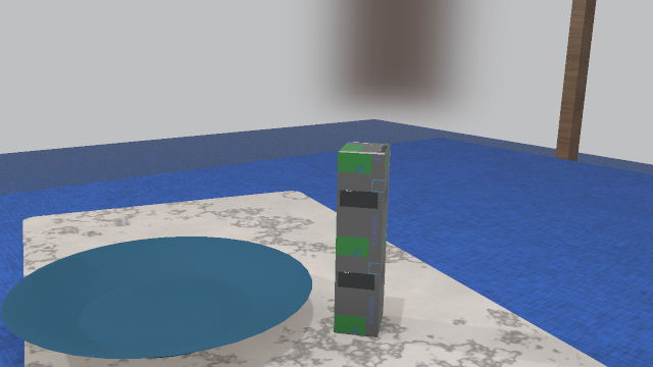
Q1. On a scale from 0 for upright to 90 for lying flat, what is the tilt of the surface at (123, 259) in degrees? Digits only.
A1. 62

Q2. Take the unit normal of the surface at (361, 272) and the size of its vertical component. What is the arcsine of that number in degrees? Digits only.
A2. 0

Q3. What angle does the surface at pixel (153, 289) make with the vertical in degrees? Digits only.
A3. 90

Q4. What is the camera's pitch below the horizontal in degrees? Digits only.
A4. 14

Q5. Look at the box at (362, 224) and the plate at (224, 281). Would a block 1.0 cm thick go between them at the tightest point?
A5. Yes

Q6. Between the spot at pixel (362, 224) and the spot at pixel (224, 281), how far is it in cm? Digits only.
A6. 15.4

